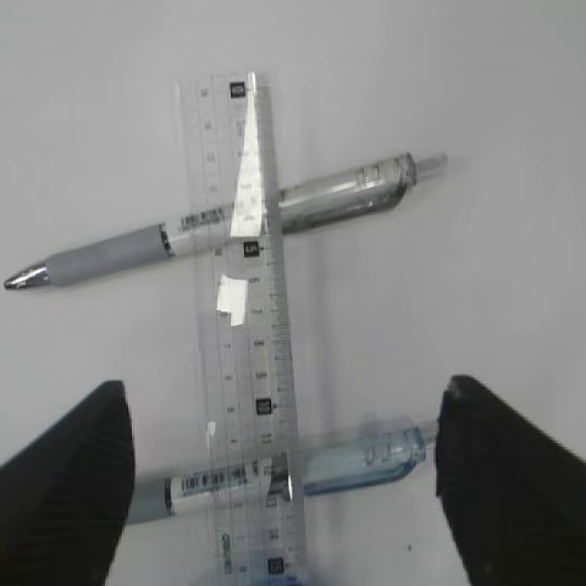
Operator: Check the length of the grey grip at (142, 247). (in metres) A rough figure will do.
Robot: 0.04 m
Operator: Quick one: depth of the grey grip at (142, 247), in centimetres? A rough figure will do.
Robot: 19 cm
